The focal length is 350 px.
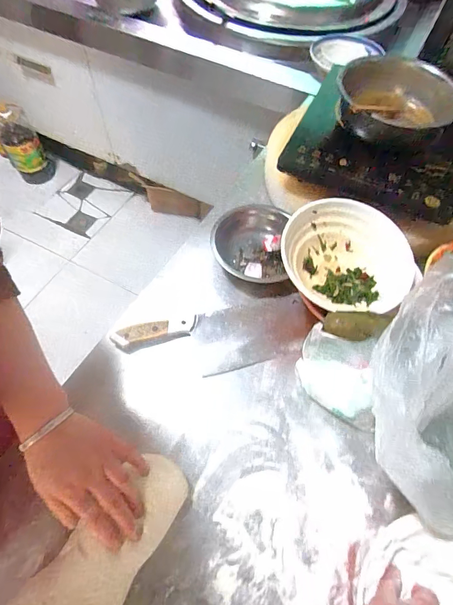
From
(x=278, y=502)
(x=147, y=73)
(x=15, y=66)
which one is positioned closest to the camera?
(x=278, y=502)

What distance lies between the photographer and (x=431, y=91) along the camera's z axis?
620 millimetres

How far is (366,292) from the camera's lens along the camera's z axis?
501mm

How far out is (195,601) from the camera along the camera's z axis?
38.1 centimetres

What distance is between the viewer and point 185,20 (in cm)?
112.8

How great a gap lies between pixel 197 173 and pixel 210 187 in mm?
77

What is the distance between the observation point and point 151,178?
1.549 metres

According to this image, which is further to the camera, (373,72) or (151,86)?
(151,86)

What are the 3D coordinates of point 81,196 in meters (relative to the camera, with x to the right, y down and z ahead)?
(-0.746, -0.542, 1.795)

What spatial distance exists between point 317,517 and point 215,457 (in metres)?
0.141

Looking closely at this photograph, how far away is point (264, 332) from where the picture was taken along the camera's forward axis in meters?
0.541

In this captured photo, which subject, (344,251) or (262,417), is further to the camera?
(344,251)

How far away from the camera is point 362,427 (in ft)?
1.532

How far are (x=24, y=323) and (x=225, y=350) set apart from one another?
267 mm

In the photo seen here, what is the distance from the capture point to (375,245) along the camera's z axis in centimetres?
53.3

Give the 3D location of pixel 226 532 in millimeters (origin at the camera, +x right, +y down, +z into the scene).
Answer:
(0, 271, 412)

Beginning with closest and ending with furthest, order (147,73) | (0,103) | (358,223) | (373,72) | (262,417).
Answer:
1. (262,417)
2. (358,223)
3. (373,72)
4. (147,73)
5. (0,103)

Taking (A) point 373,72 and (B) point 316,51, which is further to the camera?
(B) point 316,51

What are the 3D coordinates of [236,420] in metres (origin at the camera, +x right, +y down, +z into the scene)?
(0.014, 0.162, 0.477)

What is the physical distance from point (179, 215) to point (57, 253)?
59.5cm

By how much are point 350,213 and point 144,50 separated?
90.9cm

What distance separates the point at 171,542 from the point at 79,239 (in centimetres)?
150.9

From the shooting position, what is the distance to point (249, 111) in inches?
40.85
